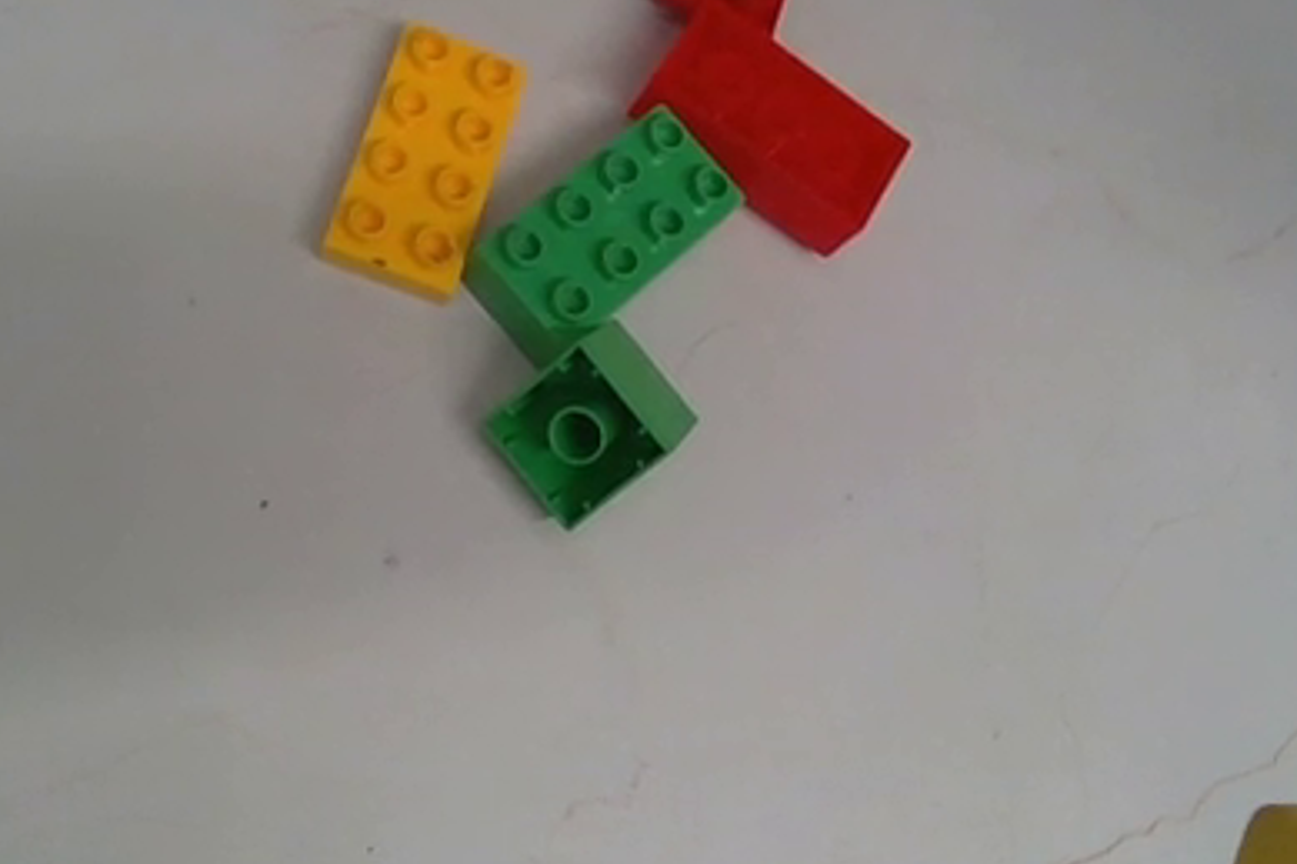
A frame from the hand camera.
Input: Is the 2.8 inches finger gap wide enough to fit the yellow-orange brick near (421, 148)? True or false?
Output: true
Input: Toward the square green brick near (588, 425) in the image: is the long green brick near (611, 238) moved up or down?
Output: down
Input: Toward the long green brick near (611, 238), how far does the yellow-orange brick near (421, 148) need to go in each camera direction: left/right, up/down, forward/back? Roughly is fine.
Output: right by 2 inches, then down by 1 inch, then back by 0 inches
